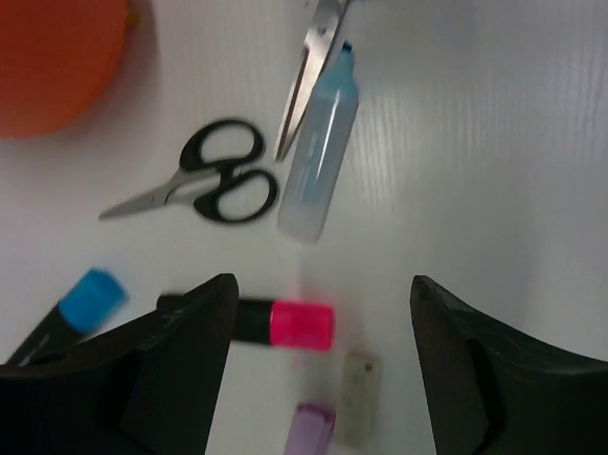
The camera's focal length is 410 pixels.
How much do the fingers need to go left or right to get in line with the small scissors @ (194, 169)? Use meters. left by 0.08
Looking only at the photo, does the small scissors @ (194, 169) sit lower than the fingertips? no
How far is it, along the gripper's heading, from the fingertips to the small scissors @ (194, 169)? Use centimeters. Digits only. 10
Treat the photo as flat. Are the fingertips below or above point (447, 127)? below
